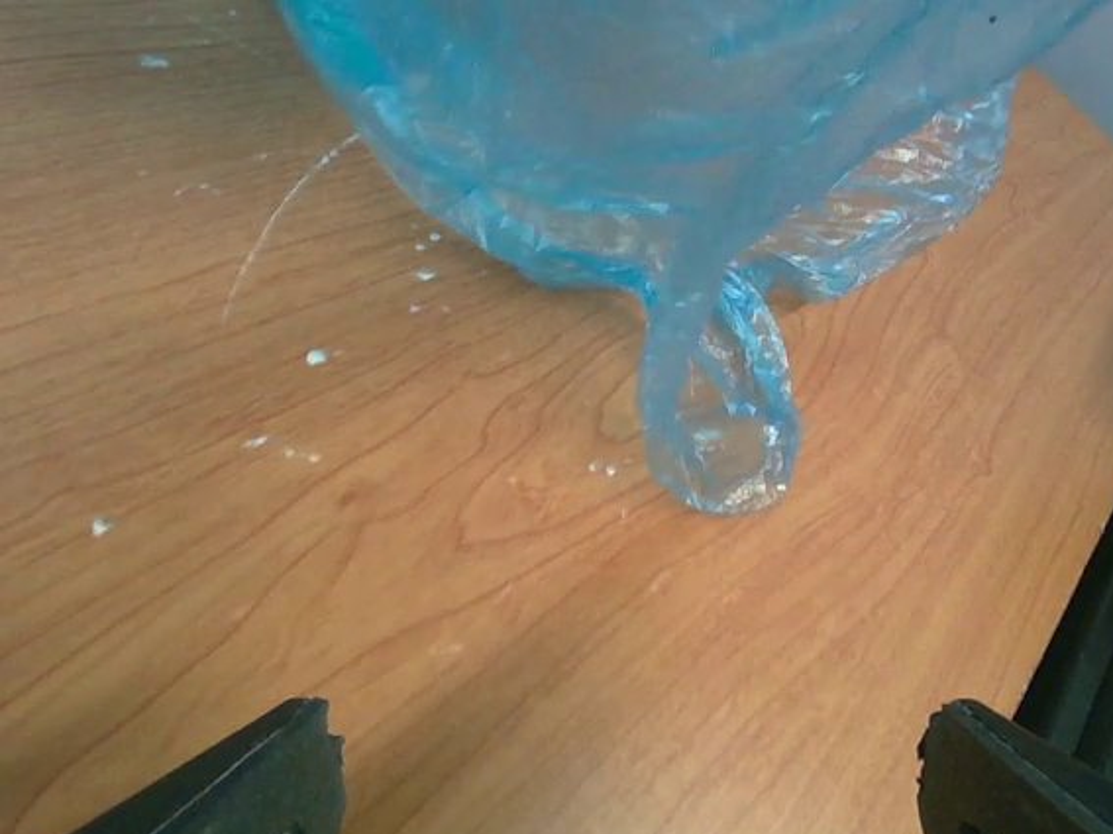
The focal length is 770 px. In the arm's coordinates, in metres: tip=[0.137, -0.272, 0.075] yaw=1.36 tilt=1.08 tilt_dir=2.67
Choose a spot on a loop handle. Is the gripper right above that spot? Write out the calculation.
Loop handle: at (723, 403)
Spot straight below the gripper: (485, 832)
Gap right in the image ≈ 0.059 m
Gap up in the image ≈ 0.121 m
Image right, in the arm's axes = (cos(yaw), sin(yaw)) = (cos(1.36), sin(1.36)) = (0.209, 0.978)
Image up, in the arm's axes = (-sin(yaw), cos(yaw)) = (-0.978, 0.209)
Move = gap right × image right + gap up × image up = 0.059 × (0.209, 0.978) + 0.121 × (-0.978, 0.209) = (-0.106, 0.083) m
Goal = tip + move = (0.137, -0.272) + (-0.106, 0.083) = (0.031, -0.189) m
Length of the move = √((-0.106)² + 0.083²) = 0.135 m
Lined up (within 0.02 m)? 0.135 ≥ 0.02, so no
